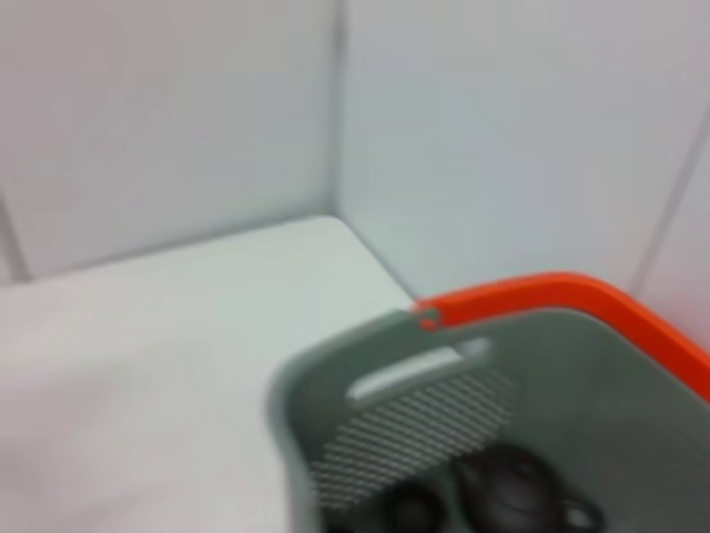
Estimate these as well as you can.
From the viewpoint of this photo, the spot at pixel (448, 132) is 61cm away.
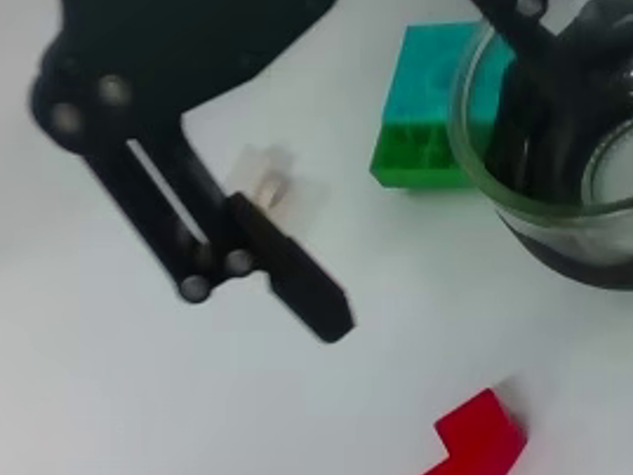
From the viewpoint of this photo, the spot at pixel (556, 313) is 35cm away.
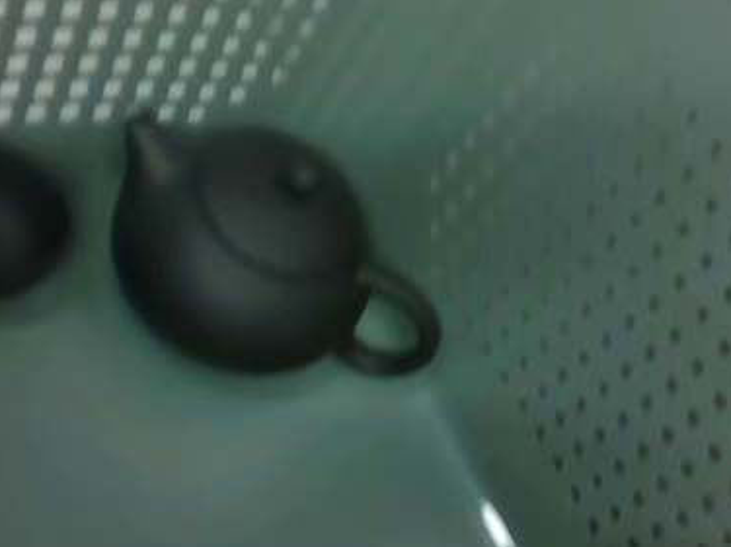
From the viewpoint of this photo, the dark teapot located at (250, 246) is 33cm away.
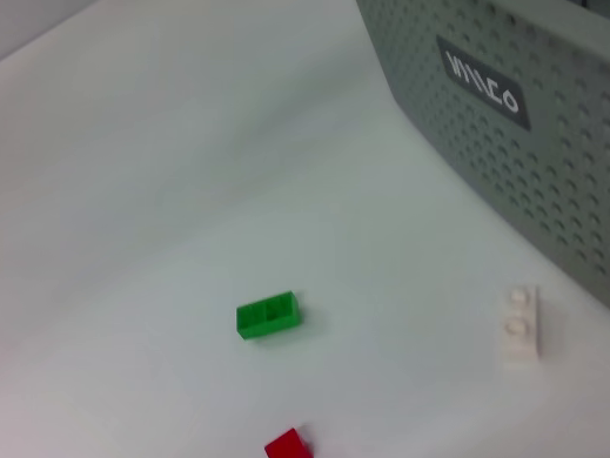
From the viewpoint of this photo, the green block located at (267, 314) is 37cm away.
